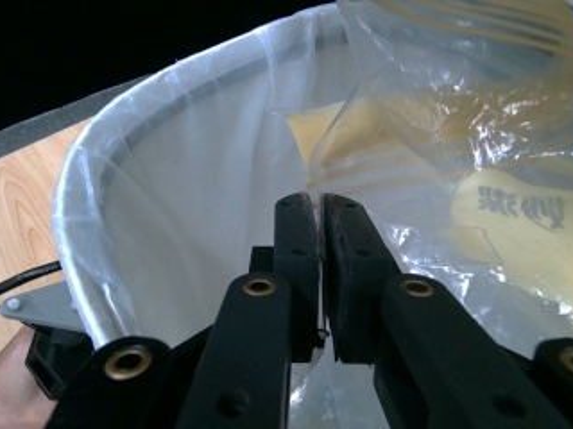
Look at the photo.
- Is it the spot at column 59, row 295 or the spot at column 113, row 158 that's farther from the camera?
= spot at column 59, row 295
- What's the z-distance of the spot at column 172, row 206 from the camera? Answer in centimetres. No need to be exact. Leave out the unit.
= 19
- Farther one, the spot at column 115, row 190 or the spot at column 15, row 177?
= spot at column 15, row 177
- Seen from the camera, which is farther off, the spot at column 42, row 336 or the spot at column 92, row 186?
= spot at column 42, row 336
